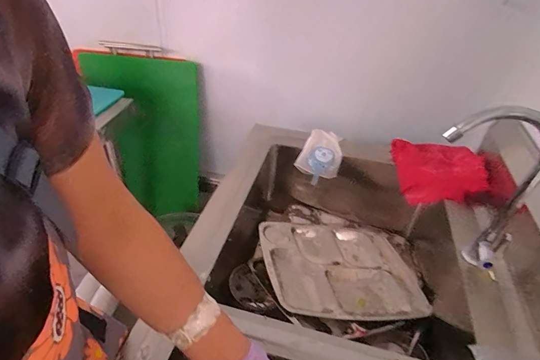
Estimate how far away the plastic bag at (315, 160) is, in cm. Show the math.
Edges: (336, 135), (311, 184)
Real span ≈ 13.9 cm
Span in pixels = √((336 − 311)² + (184 − 135)²) = 55 px
Focal length ≈ 360 px
Distance = focal length × real span / span in pixels = 360 × 13.9 / 55 = 91.0 cm
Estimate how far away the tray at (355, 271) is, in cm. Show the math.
Edges: (265, 267), (417, 278)
Real span ≈ 32.7 cm
Span in pixels = √((417 − 265)² + (278 − 267)²) = 152 px
Distance = focal length × real span / span in pixels = 360 × 32.7 / 152 = 77.4 cm
